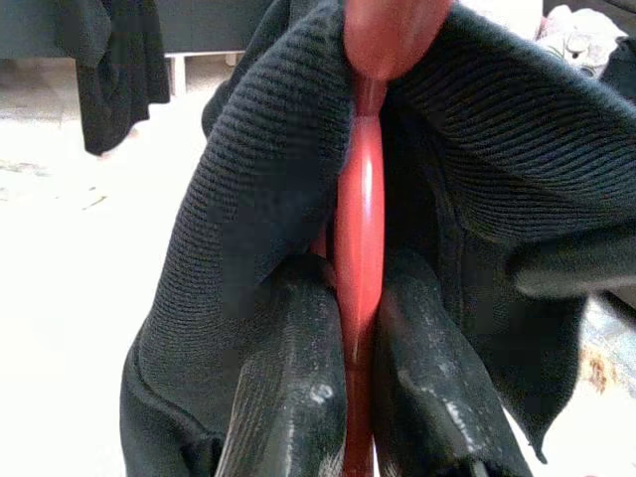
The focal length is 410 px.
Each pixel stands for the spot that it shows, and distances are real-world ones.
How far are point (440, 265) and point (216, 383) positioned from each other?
0.071 meters

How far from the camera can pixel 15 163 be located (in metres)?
0.990

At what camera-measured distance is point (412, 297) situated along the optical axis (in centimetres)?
7.1

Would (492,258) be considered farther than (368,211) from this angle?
Yes

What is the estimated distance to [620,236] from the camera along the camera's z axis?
84 mm

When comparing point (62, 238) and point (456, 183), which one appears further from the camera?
point (62, 238)

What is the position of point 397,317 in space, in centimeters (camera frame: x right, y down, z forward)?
(1.3, 1.3, 6.7)

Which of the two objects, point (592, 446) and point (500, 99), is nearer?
point (500, 99)

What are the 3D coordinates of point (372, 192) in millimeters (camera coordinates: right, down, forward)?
(9, -8, 70)

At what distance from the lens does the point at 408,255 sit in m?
0.086

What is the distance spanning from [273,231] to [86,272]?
0.939 meters

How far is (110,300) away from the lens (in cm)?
84.3

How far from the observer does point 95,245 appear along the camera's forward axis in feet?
2.973

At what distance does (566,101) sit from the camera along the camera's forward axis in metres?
0.062

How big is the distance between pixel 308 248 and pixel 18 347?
35.38 inches

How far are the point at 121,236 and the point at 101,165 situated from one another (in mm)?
246

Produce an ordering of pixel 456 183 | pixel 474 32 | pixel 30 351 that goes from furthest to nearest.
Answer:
1. pixel 30 351
2. pixel 456 183
3. pixel 474 32

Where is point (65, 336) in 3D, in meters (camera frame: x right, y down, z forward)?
(-0.503, 0.189, 0.782)

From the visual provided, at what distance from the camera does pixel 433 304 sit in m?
0.070

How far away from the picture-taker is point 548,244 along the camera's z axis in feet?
0.305

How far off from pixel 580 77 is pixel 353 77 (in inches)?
1.39

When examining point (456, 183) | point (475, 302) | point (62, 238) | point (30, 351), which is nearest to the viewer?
point (456, 183)

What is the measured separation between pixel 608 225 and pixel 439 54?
5.2cm
